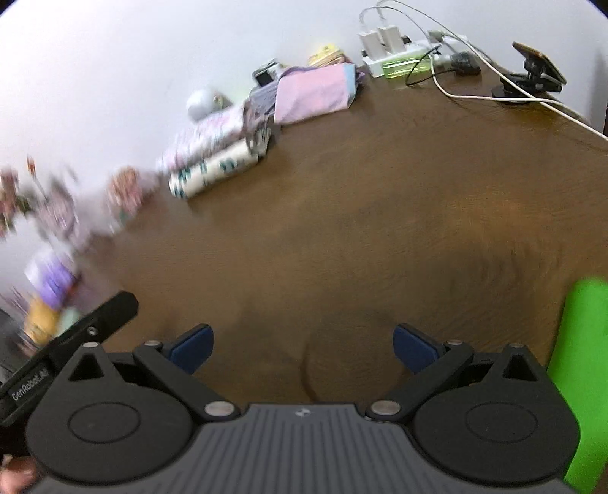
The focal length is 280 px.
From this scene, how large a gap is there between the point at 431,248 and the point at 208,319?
212 mm

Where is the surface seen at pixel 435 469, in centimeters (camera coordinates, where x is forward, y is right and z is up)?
(3.6, 2.3, -3.8)

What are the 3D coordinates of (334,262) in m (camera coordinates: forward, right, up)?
(0.231, 0.022, -0.004)

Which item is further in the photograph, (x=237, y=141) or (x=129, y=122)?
(x=129, y=122)

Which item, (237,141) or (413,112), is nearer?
(413,112)

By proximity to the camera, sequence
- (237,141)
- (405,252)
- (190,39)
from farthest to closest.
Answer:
(190,39) > (237,141) > (405,252)

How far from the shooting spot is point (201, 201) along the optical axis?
42.6cm

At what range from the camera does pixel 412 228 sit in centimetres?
21.4

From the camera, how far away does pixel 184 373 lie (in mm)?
68

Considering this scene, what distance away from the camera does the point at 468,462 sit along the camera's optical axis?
3.5 centimetres

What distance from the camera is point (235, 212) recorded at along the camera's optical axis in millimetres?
352

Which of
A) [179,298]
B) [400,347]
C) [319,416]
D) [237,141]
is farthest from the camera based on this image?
[237,141]

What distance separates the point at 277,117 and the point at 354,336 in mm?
403

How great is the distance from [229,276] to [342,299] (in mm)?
131

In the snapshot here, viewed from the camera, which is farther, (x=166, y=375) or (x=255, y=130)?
(x=255, y=130)

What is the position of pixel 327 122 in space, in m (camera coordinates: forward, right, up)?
(0.392, 0.031, 0.205)

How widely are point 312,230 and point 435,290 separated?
131 millimetres

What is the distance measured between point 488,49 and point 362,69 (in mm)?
274

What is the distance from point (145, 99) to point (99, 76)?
0.165m

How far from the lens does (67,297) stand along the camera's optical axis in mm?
576

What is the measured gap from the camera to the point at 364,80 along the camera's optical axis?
445mm

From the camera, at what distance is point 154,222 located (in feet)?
1.608

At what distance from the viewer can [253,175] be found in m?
0.393
